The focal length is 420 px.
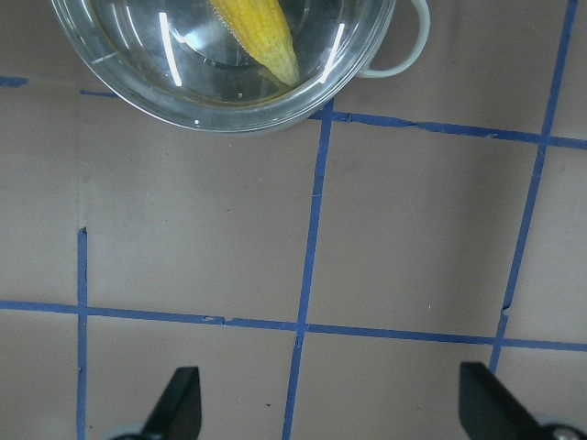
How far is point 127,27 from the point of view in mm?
361

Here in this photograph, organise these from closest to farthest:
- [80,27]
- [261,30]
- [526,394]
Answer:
[80,27] < [261,30] < [526,394]

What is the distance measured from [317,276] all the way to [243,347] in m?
0.121

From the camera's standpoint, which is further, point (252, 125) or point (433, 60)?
point (433, 60)

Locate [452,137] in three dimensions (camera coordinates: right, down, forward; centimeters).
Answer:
(16.3, -8.4, 45.0)

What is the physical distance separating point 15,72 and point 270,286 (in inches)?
13.27

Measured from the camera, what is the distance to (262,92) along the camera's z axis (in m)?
0.395

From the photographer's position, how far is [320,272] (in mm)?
475

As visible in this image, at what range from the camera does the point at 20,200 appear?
1.451 feet

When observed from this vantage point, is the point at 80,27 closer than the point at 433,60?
Yes

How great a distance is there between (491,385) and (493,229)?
383 millimetres

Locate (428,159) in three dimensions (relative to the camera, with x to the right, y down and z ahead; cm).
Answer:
(13.9, -6.1, 45.4)

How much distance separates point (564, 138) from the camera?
17.94 inches

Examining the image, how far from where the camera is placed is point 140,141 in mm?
435

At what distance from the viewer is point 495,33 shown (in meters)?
0.429

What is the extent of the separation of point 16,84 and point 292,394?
0.447 metres

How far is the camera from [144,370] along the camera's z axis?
1.609 ft
